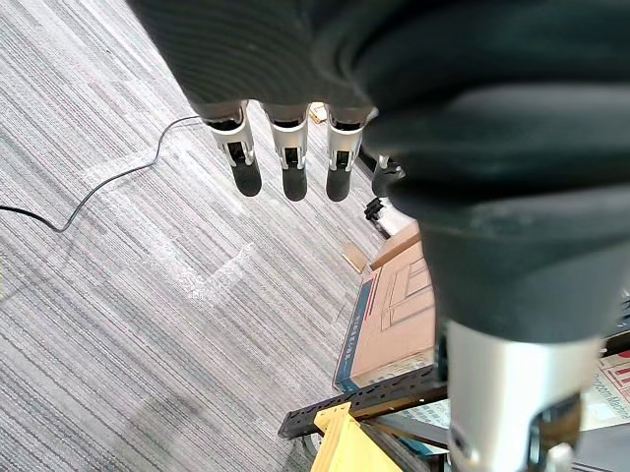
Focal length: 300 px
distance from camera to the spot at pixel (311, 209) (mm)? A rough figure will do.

1182 mm

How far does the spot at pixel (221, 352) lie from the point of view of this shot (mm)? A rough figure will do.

638 mm

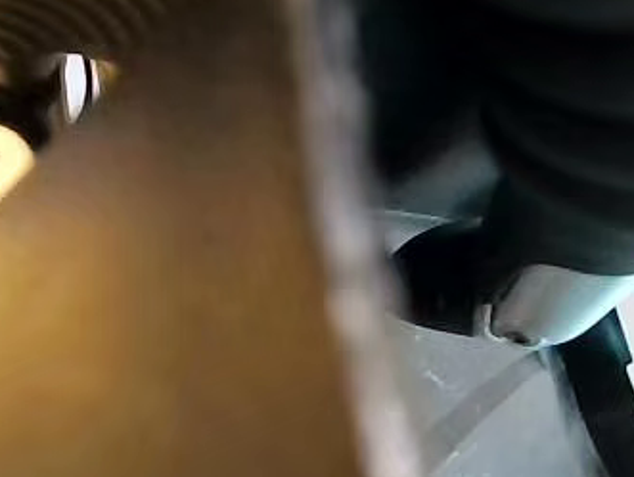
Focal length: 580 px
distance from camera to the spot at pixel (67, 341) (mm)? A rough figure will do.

59 mm

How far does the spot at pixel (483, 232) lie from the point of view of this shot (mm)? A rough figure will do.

105 mm

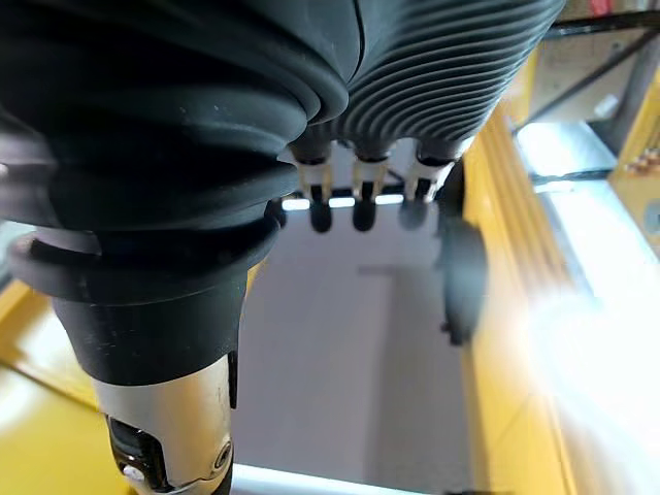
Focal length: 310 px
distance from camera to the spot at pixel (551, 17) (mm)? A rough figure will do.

56 mm

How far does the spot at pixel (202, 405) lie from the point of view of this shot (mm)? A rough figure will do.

79 mm

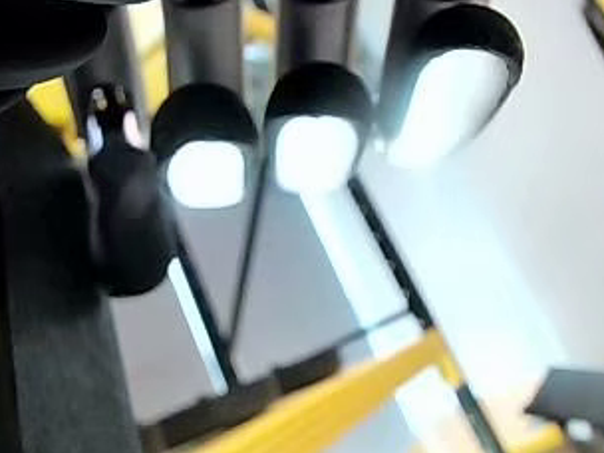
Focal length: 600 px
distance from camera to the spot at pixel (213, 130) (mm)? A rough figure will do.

107 mm

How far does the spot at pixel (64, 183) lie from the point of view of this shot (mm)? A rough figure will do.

112 mm

